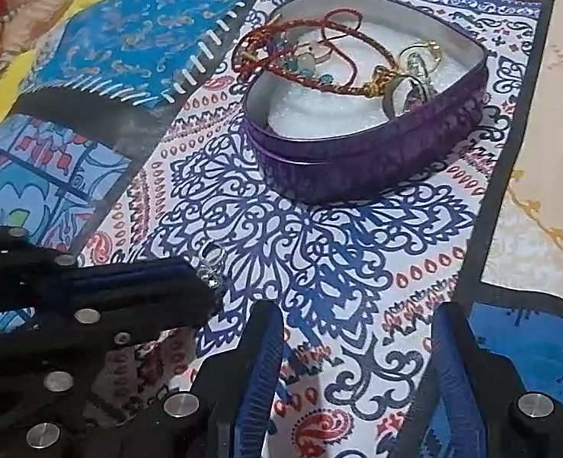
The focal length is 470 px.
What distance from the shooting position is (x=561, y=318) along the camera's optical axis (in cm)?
12.2

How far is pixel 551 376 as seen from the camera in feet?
0.365

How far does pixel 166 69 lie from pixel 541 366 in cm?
24.7

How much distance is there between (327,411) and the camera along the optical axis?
0.423ft

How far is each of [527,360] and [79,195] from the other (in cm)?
20.9

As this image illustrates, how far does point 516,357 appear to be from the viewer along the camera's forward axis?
11.8 centimetres

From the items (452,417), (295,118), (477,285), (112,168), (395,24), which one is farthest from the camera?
(112,168)

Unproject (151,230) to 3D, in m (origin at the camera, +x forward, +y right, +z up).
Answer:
(0.203, -0.058, -0.001)

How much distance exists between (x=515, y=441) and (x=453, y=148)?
14.1 cm

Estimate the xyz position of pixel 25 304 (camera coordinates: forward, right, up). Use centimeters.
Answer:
(14.7, -9.1, -2.7)

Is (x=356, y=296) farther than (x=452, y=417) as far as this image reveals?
Yes

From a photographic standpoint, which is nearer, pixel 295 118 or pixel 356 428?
pixel 356 428

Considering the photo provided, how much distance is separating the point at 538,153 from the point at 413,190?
0.055 metres

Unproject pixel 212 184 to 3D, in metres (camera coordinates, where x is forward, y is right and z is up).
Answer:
(0.201, -0.030, 0.019)

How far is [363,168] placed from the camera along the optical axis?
168mm

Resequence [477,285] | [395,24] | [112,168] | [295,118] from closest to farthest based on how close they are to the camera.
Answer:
[477,285], [295,118], [395,24], [112,168]

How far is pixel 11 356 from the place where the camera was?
107mm

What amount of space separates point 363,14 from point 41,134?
0.194 meters

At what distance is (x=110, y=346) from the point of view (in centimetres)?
13.0

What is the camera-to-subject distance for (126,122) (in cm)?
24.3

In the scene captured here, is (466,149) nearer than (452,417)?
No

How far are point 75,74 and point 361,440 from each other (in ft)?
0.958

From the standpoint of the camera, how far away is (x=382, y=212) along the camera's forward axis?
17.1cm
